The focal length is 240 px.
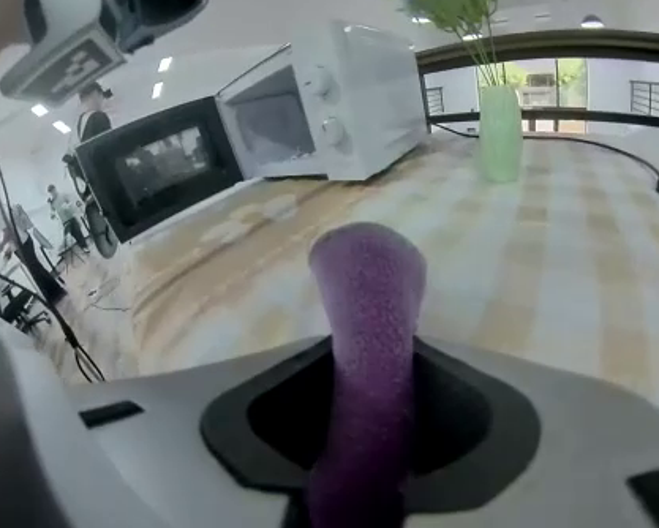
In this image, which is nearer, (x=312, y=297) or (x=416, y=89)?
(x=312, y=297)

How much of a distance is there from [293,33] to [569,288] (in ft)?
1.406

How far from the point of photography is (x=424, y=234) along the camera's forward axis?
8.30 inches

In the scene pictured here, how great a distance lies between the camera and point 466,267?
0.160 meters

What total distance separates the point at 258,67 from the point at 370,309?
1.601 ft

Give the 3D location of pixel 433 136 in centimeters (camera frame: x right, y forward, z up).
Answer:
(27.3, 52.8, 33.6)

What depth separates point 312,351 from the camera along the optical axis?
92 mm

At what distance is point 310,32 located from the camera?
228mm

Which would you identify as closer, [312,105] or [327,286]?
[327,286]

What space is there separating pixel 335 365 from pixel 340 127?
307mm

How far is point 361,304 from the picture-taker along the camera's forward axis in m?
0.094

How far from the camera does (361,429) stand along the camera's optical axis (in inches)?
3.28

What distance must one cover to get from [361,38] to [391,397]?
1.330 ft

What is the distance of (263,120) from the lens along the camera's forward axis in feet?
1.853

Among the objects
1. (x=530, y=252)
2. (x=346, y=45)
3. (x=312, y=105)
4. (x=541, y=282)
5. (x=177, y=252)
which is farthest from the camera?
(x=177, y=252)

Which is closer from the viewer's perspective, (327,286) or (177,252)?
(327,286)

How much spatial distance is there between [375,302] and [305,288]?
0.115 metres

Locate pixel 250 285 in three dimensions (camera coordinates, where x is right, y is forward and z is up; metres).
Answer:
(-0.075, 0.230, -0.021)

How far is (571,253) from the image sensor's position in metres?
0.126

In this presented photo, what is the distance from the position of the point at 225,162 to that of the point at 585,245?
0.683 m

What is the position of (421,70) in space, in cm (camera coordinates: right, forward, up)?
(28.6, 57.9, 63.5)

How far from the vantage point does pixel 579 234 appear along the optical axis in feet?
0.441

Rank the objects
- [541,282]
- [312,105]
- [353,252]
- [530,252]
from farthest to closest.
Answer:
[312,105] > [530,252] > [541,282] > [353,252]
